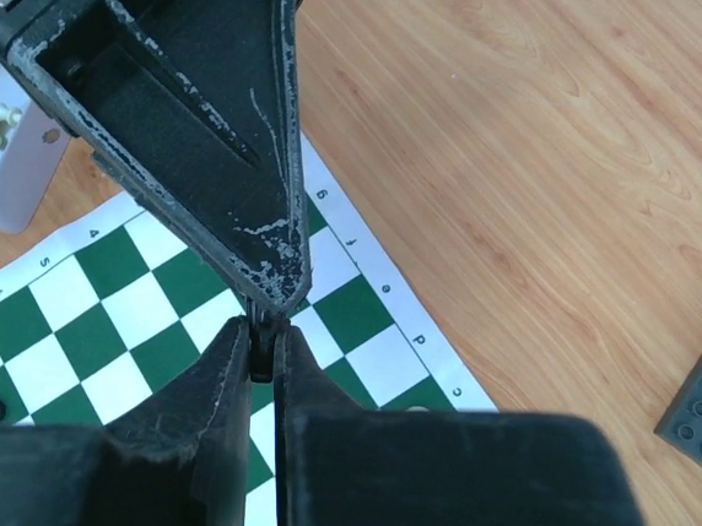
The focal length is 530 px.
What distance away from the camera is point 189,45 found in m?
0.122

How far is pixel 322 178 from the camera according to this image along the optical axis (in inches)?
13.52

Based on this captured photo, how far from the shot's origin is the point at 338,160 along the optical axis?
1.141 ft

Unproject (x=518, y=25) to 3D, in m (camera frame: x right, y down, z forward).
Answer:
(0.112, -0.161, 0.373)

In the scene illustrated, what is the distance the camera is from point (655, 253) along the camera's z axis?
1.141 feet

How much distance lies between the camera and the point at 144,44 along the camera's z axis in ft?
0.371

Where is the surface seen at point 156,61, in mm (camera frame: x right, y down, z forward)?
(-44, -46, 116)

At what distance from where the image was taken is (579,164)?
0.356 meters

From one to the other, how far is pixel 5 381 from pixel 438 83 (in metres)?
0.341

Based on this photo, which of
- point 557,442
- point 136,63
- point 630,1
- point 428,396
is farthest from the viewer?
point 630,1

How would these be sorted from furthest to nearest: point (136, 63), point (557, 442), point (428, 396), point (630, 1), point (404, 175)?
point (630, 1), point (404, 175), point (428, 396), point (136, 63), point (557, 442)

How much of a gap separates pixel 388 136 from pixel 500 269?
0.364 feet

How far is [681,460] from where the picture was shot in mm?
325

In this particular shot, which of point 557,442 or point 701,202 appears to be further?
point 701,202

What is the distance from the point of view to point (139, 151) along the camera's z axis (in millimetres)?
117

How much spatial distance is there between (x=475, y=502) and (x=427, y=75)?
36.2 cm

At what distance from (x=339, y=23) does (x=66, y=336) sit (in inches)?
10.94

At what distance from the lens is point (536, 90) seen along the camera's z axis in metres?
0.365

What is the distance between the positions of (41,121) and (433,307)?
0.884ft

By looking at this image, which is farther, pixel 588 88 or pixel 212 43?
pixel 588 88

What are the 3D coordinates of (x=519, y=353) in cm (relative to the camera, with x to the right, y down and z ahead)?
(10.0, 5.5, 33.1)

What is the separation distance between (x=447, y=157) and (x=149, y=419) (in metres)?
0.304
